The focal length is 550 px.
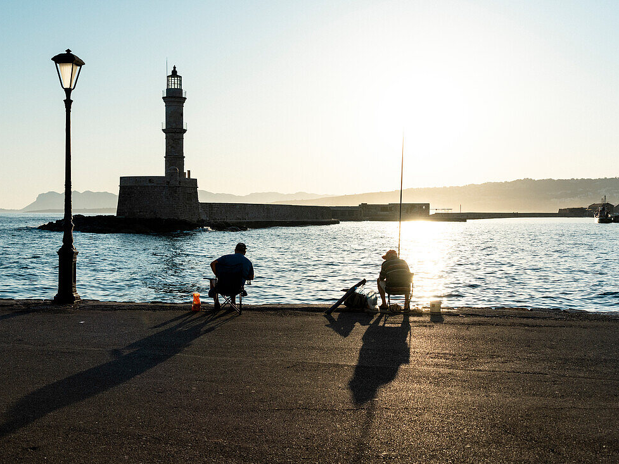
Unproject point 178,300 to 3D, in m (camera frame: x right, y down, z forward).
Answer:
(-3.84, 2.03, 16.30)

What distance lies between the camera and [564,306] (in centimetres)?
1646

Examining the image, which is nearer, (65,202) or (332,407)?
(332,407)

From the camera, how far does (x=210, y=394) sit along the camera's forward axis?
497cm

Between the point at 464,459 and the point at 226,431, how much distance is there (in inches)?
68.0

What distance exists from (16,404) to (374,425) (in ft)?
9.83

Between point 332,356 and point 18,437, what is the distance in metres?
3.26

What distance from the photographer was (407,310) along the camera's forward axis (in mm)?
9203

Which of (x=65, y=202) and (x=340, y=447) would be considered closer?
(x=340, y=447)

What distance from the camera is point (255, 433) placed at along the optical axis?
13.6 ft

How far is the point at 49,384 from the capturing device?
206 inches

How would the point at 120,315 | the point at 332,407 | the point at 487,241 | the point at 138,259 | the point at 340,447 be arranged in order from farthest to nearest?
the point at 487,241 → the point at 138,259 → the point at 120,315 → the point at 332,407 → the point at 340,447

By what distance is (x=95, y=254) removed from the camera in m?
36.2

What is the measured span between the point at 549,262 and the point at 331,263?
13.9 meters

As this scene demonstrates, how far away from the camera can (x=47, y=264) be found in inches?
1195

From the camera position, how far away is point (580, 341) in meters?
6.95

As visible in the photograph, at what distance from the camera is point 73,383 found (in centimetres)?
527

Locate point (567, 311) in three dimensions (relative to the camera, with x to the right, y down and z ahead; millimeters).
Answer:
(4301, 1329, 9161)

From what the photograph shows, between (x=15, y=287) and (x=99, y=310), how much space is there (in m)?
13.2

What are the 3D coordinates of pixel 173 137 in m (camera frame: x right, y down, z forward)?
(-15.08, -10.49, 61.68)

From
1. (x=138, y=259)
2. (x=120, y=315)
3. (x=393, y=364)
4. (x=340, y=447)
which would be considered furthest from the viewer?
(x=138, y=259)

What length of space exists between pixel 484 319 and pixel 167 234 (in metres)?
55.2

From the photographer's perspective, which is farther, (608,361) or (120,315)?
(120,315)
